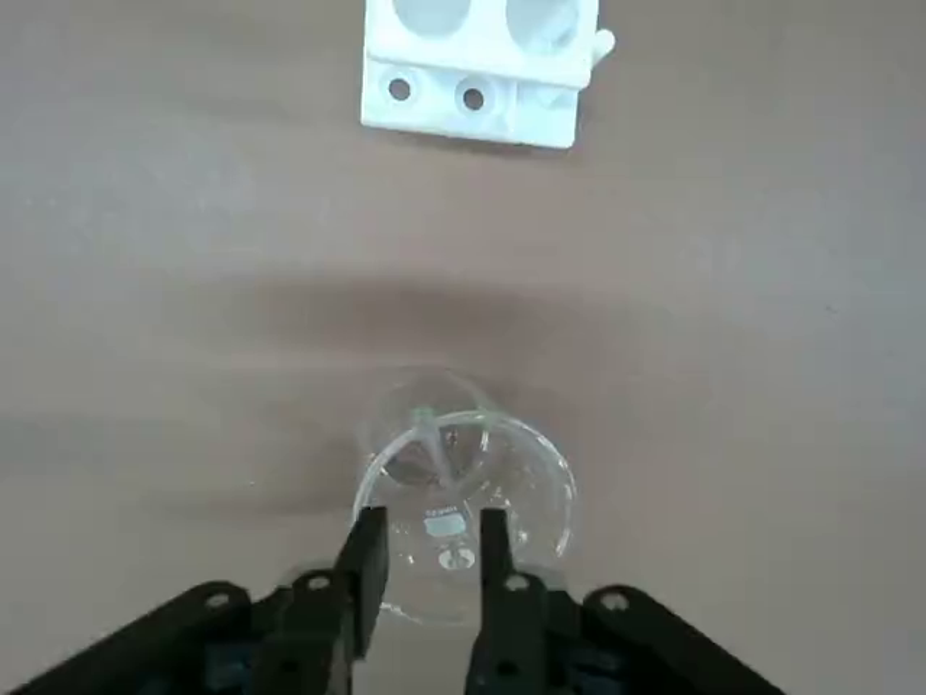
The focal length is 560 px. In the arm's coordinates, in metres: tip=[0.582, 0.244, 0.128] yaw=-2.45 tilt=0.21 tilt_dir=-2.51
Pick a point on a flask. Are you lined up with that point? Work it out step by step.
Flask: pixel (465, 508)
Going straight down, the gripper lands at: (404, 441)
Error right in the image ≈ 0.032 m
Error up in the image ≈ -0.043 m
Image right, in the arm's axes = (cos(yaw), sin(yaw)) = (cos(-2.45), sin(-2.45)) = (-0.770, -0.638)
Image up, in the arm's axes = (-sin(yaw), cos(yaw)) = (0.638, -0.770)
Move = error right × image right + error up × image up = 0.032 × (-0.770, -0.638) + (-0.043) × (0.638, -0.770) = (-0.052, 0.013) m
Goal = tip + move = (0.582, 0.244) + (-0.052, 0.013) = (0.530, 0.257) m
Length of the move = √((-0.052)² + 0.013²) = 0.054 m
Lined up (within 0.02 m)? 0.054 ≥ 0.02, so no
